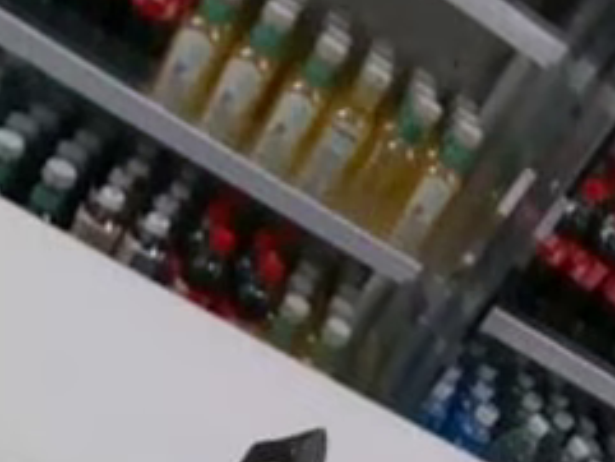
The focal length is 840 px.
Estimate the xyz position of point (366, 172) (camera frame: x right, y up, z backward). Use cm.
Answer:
(8.4, 8.0, -115.0)

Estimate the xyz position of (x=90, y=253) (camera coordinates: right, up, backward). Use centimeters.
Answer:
(-14.9, -1.6, -63.0)

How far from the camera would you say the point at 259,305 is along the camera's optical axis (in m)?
1.200

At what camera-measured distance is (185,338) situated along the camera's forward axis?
1.991 feet

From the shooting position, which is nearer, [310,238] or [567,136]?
[567,136]

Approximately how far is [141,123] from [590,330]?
69.9cm

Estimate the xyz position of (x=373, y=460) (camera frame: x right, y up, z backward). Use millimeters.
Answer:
(49, -164, -599)

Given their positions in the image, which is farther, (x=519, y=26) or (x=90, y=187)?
(x=90, y=187)

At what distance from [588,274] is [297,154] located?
0.447 m

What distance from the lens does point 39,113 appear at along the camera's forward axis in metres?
1.286

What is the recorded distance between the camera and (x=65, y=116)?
4.357 ft

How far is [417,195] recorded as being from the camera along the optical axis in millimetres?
1145

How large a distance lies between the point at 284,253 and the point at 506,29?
474mm

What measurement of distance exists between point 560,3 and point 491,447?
2.182ft

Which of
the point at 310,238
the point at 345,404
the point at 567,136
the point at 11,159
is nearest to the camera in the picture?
the point at 345,404

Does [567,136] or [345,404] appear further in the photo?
[567,136]

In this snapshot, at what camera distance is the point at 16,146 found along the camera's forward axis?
1172 millimetres

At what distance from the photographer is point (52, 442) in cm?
46.7

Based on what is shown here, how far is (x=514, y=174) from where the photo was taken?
1.052 metres

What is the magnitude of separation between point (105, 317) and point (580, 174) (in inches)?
25.58

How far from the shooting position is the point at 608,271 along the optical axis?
46.16 inches

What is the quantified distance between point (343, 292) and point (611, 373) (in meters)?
0.432

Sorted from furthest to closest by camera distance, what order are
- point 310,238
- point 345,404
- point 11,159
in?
point 310,238
point 11,159
point 345,404
